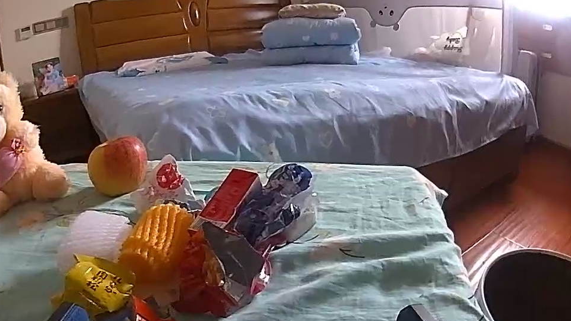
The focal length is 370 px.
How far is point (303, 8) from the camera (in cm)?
177.8
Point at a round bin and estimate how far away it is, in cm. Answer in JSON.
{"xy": [537, 291], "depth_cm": 32.1}
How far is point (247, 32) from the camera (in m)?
2.734
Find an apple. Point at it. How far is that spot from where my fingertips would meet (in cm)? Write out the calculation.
Where the fingertips would meet: pixel (242, 300), depth ≈ 12.9 cm
Apple: pixel (118, 162), depth ≈ 48.7 cm
Forward = object depth - fingertip depth = 48.7 - 12.9 = 35.8 cm
Right of the fingertips ≈ -16.9 cm
Down from the fingertips ≈ -8.7 cm
Straight-line distance = sqrt(forward^2 + right^2 + down^2) = sqrt(35.8^2 + (-16.9)^2 + (-8.7)^2) = 40.5 cm
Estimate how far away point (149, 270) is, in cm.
29.4
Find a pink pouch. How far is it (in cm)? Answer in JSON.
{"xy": [2, 165], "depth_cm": 45.4}
